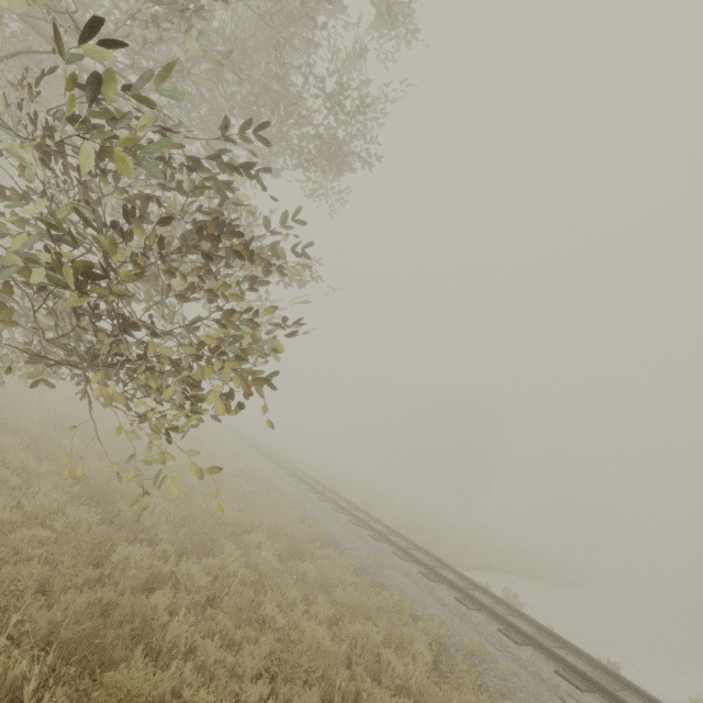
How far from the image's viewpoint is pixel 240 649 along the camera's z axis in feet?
15.4

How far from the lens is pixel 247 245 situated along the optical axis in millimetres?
3670

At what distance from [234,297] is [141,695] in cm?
380

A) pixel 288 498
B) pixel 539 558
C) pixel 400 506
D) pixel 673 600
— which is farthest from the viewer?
pixel 673 600

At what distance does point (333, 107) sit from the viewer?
6773mm

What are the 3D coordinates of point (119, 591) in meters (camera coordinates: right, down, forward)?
(-3.17, 3.27, 4.79)

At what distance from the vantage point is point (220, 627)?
489 cm

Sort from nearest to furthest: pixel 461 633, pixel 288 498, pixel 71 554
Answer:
pixel 71 554 < pixel 461 633 < pixel 288 498

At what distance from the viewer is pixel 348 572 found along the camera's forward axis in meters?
8.77

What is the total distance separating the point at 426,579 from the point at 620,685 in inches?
167

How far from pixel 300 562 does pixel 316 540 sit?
251 cm

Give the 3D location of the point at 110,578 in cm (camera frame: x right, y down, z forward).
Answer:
(-349, 328, 508)

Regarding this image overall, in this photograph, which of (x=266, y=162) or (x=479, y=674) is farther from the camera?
(x=266, y=162)

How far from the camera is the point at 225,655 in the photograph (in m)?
4.35

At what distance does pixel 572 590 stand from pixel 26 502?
32.4 meters

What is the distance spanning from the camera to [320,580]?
740 cm

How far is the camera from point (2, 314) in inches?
124

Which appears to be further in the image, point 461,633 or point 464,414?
point 464,414

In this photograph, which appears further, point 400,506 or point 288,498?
point 400,506

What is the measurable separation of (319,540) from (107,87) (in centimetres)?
1036
